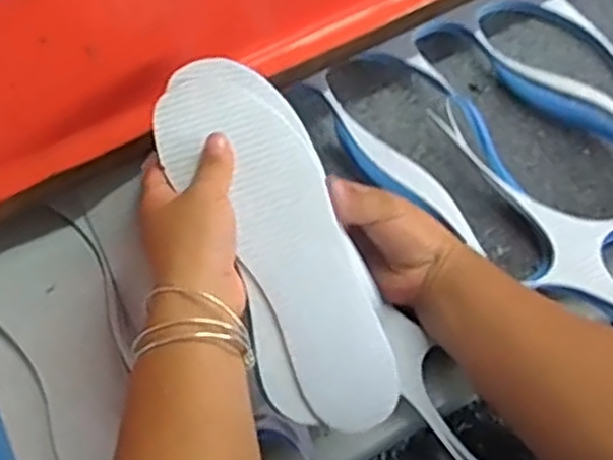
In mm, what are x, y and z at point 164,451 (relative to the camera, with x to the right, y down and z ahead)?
(-69, 107, 367)

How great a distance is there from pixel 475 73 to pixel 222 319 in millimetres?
392

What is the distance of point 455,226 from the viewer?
58.7cm

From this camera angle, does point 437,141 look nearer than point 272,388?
No

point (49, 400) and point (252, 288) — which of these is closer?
point (252, 288)

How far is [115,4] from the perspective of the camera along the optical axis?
50.1 centimetres

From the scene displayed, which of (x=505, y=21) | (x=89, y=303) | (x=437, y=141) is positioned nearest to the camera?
(x=89, y=303)

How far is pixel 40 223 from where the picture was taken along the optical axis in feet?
1.991

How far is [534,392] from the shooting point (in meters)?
0.471

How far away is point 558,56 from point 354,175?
22.5 centimetres

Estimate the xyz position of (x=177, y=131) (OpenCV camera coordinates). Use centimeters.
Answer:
(-8.7, -6.6, 51.0)

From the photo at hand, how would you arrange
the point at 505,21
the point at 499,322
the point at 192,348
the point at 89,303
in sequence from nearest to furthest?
the point at 192,348 → the point at 499,322 → the point at 89,303 → the point at 505,21

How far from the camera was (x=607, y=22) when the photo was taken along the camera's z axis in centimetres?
70.9

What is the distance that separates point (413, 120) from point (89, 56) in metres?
0.283

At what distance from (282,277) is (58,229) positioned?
230mm

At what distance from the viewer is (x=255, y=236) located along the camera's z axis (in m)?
0.479

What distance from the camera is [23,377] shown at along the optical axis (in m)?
0.540

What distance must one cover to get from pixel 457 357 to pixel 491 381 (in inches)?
1.35

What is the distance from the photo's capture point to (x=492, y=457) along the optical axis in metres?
0.556

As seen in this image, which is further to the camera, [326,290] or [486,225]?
[486,225]

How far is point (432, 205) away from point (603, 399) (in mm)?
203

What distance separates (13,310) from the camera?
566 mm

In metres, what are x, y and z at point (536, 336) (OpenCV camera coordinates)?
(0.144, 0.067, 0.486)
